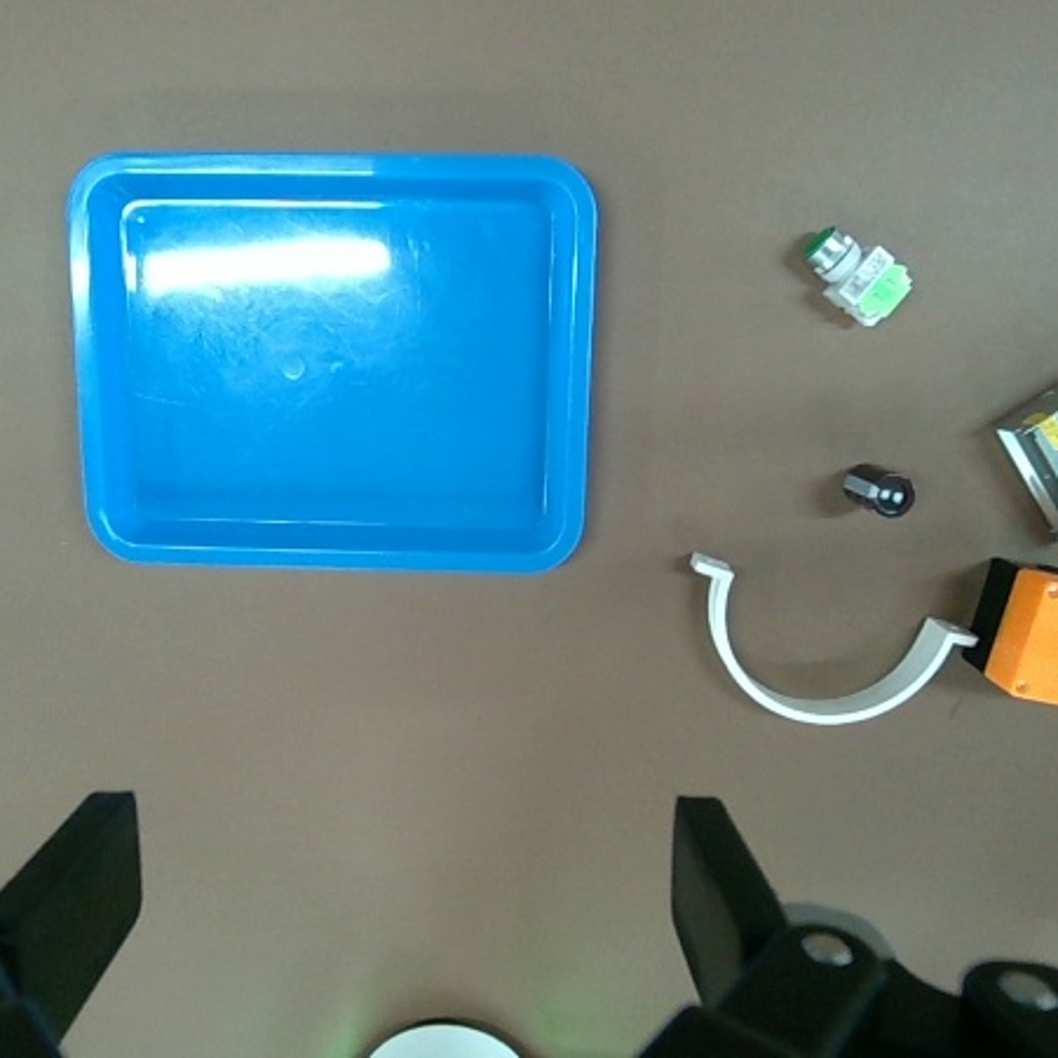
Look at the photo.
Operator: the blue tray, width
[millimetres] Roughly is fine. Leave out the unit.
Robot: 329
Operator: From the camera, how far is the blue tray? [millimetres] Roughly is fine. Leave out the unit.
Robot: 606
